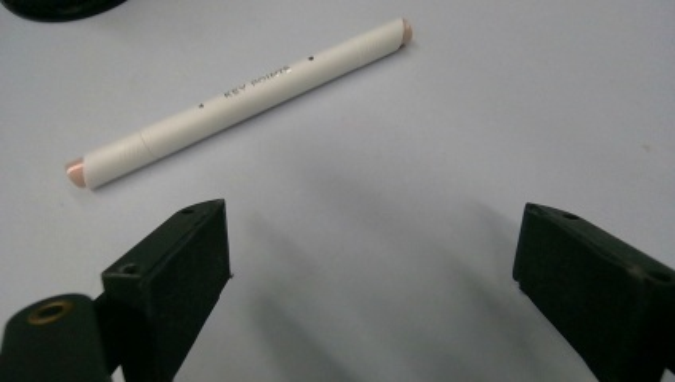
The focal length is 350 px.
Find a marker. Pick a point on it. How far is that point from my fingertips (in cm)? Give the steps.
Where the fingertips would meet: at (364, 210), depth ~ 11.2 cm
Marker: at (118, 158), depth ~ 12.6 cm
Ahead = object depth - fingertip depth = 12.6 - 11.2 = 1.4 cm
Right of the fingertips ~ -8.9 cm
Down from the fingertips ~ -1.8 cm
Distance = sqrt(ahead**2 + right**2 + down**2) = sqrt(1.4**2 + (-8.9)**2 + (-1.8)**2) = 9.2 cm
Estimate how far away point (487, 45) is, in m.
0.159
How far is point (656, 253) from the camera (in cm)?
11.5
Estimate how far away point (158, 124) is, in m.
0.130
